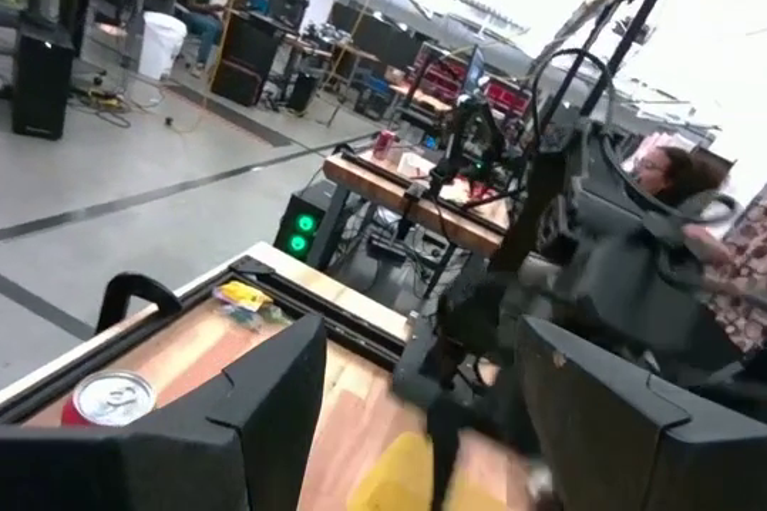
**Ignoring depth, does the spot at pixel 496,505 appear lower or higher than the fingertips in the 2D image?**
lower

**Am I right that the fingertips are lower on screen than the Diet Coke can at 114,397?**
no

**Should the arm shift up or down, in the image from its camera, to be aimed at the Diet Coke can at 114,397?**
down

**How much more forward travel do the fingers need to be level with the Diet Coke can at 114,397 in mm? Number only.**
193

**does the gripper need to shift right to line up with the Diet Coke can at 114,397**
no

